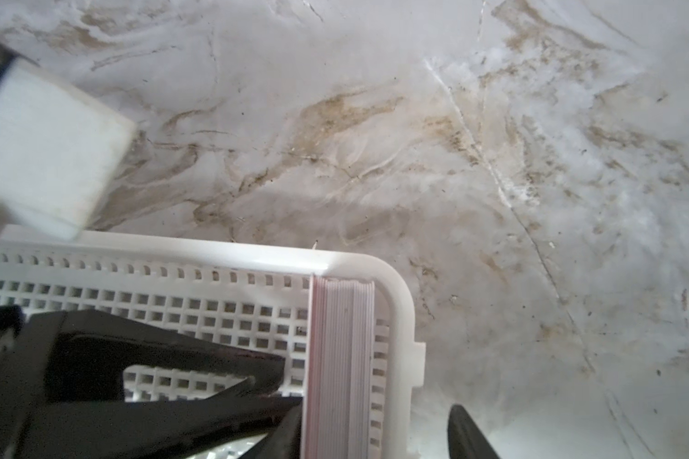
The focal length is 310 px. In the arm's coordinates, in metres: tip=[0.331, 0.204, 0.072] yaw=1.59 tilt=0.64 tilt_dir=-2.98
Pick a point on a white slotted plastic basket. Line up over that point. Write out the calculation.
White slotted plastic basket: pixel (226, 293)
Going straight down, the gripper lands at: (374, 424)
Offset right in the image ≈ -0.075 m
Offset up in the image ≈ 0.039 m
Image right, in the arm's axes = (cos(yaw), sin(yaw)) = (cos(1.59), sin(1.59)) = (-0.019, 1.000)
Image up, in the arm's axes = (-sin(yaw), cos(yaw)) = (-1.000, -0.019)
Move = offset right × image right + offset up × image up = -0.075 × (-0.019, 1.000) + 0.039 × (-1.000, -0.019) = (-0.038, -0.076) m
New position = tip + move = (0.331, 0.204) + (-0.038, -0.076) = (0.293, 0.128) m
Distance to move = √((-0.038)² + (-0.076)²) = 0.085 m
Already lined up (within 0.02 m)? 0.085 ≥ 0.02, so no
